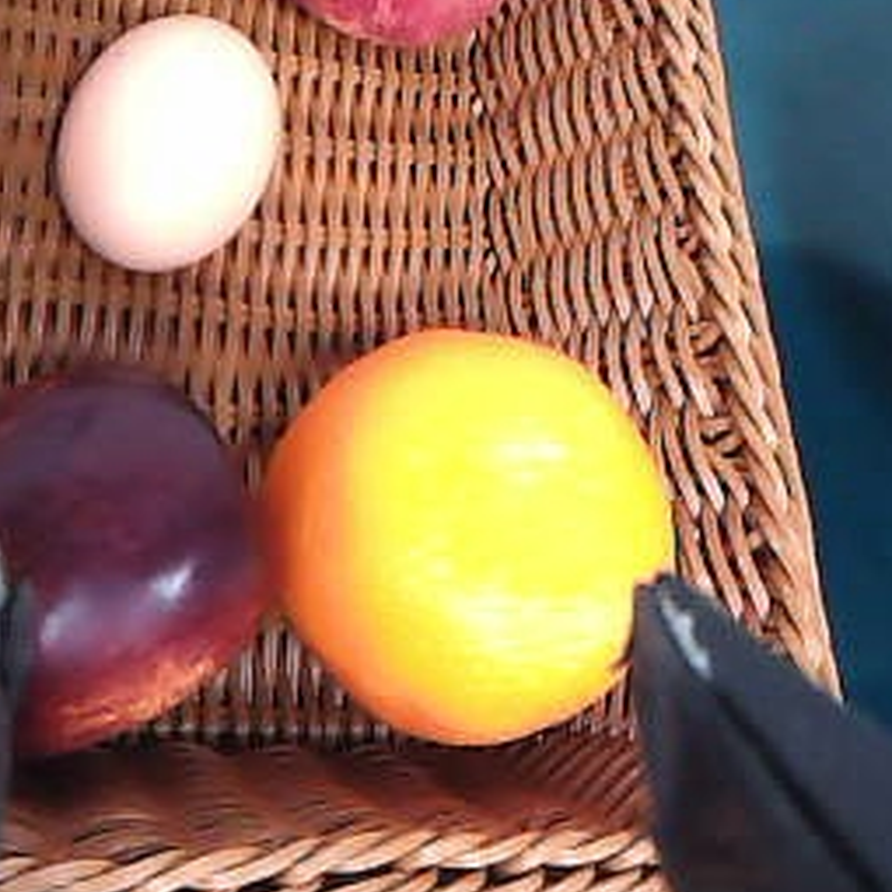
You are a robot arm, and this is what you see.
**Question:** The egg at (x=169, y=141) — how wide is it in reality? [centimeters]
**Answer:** Around 5.3 centimeters.

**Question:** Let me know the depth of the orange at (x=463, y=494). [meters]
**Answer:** Around 0.279 meters.

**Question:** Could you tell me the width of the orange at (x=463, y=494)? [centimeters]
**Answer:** Around 7.3 centimeters.

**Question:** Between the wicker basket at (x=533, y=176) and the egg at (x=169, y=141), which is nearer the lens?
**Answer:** The egg.

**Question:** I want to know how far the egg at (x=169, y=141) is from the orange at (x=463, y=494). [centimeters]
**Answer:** Around 9.1 centimeters.

